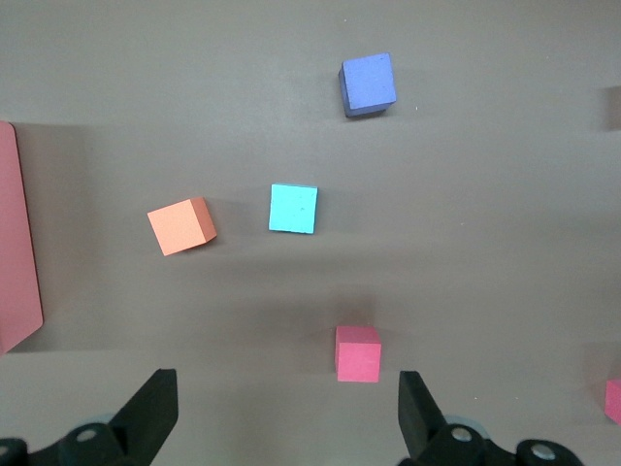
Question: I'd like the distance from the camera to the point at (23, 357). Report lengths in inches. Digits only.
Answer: 22.7

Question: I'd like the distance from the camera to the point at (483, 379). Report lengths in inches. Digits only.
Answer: 23.4

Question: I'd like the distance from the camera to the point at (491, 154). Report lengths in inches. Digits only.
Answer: 21.1

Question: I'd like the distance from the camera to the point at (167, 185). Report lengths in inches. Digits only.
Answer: 21.1

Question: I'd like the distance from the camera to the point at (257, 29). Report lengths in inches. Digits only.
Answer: 19.8

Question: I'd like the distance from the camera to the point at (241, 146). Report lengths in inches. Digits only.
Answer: 20.8

